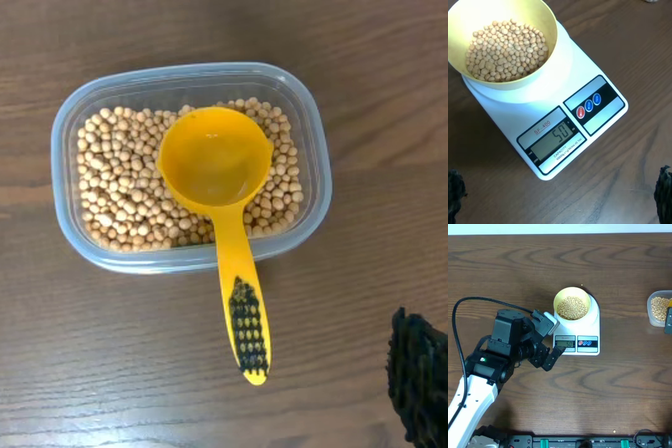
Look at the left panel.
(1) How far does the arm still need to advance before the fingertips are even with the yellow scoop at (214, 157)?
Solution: Roughly 0.174 metres.
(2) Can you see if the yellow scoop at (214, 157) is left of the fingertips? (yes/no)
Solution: No.
